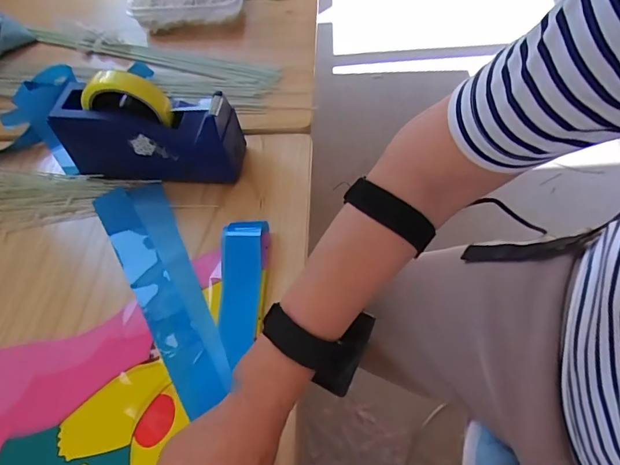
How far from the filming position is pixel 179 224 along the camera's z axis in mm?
535

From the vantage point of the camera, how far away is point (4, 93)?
67.4 cm

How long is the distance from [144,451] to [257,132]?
0.39 m

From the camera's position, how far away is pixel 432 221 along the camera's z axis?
329mm

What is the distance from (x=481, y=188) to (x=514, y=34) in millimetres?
2435

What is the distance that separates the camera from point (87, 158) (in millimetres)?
544

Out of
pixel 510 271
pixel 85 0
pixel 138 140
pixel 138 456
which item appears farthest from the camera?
pixel 85 0

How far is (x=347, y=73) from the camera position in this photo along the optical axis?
146.4 cm

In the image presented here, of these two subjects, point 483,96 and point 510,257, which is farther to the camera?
point 510,257

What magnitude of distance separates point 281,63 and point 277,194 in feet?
0.78

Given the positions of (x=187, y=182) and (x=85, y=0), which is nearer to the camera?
(x=187, y=182)

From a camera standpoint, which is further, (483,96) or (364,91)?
(364,91)

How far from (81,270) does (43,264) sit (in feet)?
0.14

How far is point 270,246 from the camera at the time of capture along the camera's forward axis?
49.0cm

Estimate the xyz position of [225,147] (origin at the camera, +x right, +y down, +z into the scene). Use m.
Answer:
(-0.098, -0.099, 0.530)

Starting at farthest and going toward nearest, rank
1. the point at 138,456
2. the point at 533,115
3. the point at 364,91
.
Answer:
the point at 364,91
the point at 138,456
the point at 533,115

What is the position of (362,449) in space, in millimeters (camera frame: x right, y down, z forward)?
(98, 401, 840)

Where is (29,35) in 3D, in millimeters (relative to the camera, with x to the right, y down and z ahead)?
(-457, -321, 741)

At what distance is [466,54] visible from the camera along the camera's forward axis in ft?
4.69

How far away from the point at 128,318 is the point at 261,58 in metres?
0.42

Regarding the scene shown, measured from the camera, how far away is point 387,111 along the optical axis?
1.56m

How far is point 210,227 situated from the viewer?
21.00 inches

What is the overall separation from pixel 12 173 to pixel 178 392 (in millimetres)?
377
